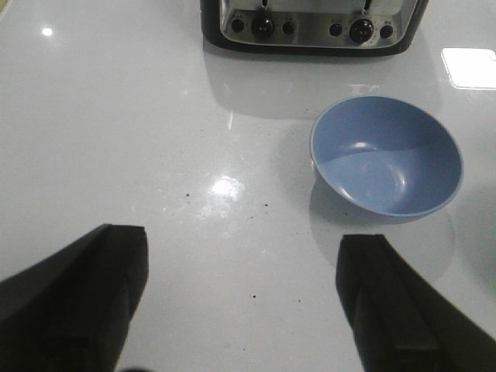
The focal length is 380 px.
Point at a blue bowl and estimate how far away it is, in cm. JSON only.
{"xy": [384, 155], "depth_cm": 40.1}
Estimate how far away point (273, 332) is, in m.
0.309
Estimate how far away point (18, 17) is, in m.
0.524
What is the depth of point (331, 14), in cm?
44.1
